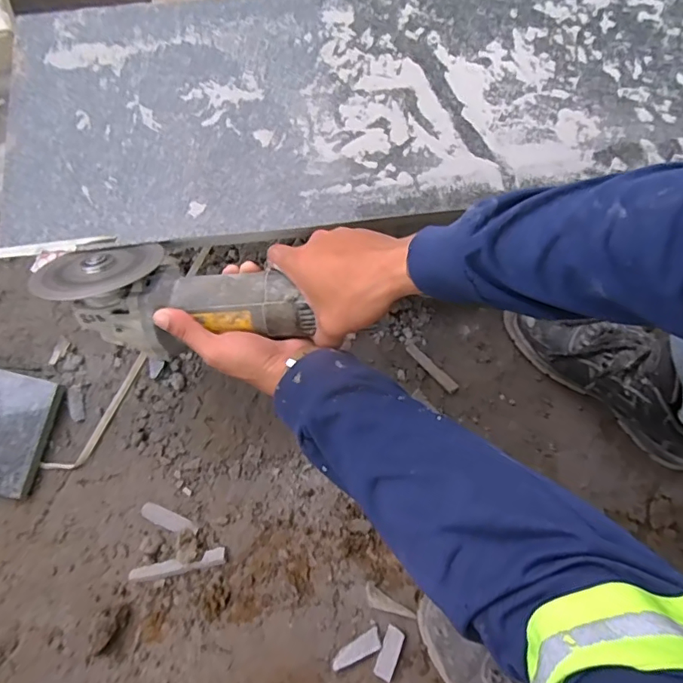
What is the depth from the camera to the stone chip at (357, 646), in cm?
56.4
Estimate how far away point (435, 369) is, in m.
0.65
